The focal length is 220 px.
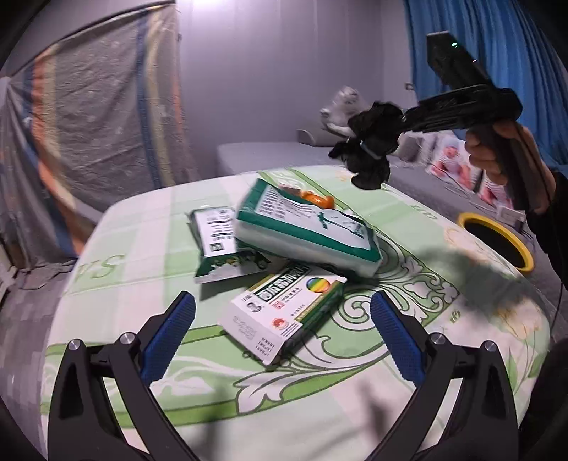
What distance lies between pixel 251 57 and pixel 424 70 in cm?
164.8

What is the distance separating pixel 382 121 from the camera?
0.206 m

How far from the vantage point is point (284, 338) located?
14.9 cm

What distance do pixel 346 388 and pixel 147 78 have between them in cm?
150.7

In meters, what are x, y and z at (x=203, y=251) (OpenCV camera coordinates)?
(-0.089, 0.024, 0.231)

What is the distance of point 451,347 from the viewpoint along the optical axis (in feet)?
0.177

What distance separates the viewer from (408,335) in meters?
0.070

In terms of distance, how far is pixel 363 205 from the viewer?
40.8 cm

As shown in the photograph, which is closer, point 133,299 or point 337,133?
point 133,299

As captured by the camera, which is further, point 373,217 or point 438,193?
point 438,193

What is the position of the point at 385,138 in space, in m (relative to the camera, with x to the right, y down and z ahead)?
(0.119, -0.107, 0.220)

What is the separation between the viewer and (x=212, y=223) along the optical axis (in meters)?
0.276

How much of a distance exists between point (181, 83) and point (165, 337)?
6.382 ft

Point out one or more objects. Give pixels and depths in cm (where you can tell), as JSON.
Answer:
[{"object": "yellow-rimmed bin", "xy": [497, 245]}, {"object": "medicine box", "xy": [284, 312], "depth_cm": 17.3}, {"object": "bed", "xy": [266, 157], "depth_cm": 130.2}]

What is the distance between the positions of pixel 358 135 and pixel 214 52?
1865 mm

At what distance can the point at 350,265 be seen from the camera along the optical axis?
0.217m

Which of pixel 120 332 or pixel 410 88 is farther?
pixel 410 88

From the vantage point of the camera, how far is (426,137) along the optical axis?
4.729ft
